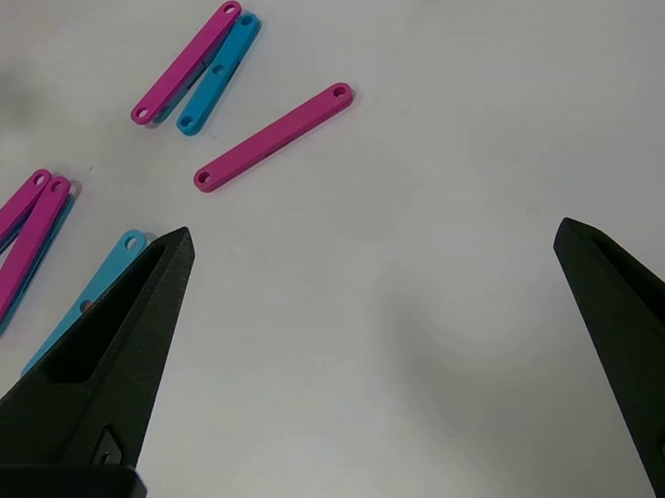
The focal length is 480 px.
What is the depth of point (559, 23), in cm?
32.5
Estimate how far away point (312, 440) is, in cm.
25.4
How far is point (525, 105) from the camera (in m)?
0.307
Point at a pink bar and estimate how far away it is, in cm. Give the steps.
Position in the image: (323, 106)
Opposite edges: (197, 186), (351, 88)
Size in pixels = √((351 − 197)² + (186 − 88)²) = 183 px
True size ≈ 12.7 cm
Distance = focal length × true size ÷ size in pixels = 480 × 12.7 ÷ 183 = 33.3 cm
